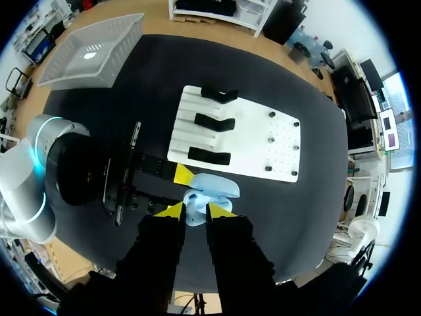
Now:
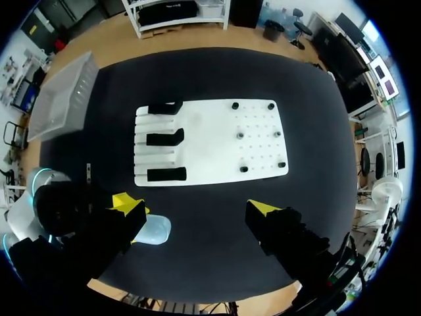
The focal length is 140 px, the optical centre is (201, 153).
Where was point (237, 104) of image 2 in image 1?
[274, 113]
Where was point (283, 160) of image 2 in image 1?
[295, 170]
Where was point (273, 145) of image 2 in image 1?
[291, 156]
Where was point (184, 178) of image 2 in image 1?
[227, 163]
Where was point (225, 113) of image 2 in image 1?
[263, 118]
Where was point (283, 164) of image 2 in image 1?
[295, 173]
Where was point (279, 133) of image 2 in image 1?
[298, 148]
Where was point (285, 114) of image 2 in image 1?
[305, 134]
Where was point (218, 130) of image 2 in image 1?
[255, 130]
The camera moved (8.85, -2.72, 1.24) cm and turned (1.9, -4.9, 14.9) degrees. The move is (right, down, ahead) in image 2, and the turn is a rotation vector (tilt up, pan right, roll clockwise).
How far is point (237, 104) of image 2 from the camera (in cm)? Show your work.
In image 1: (274, 113)
Lens distortion: too large to triangulate
Depth ≈ 24.7 cm
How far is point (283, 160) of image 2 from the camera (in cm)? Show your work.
In image 1: (295, 170)
Lens distortion: too large to triangulate
Depth ≈ 24.1 cm
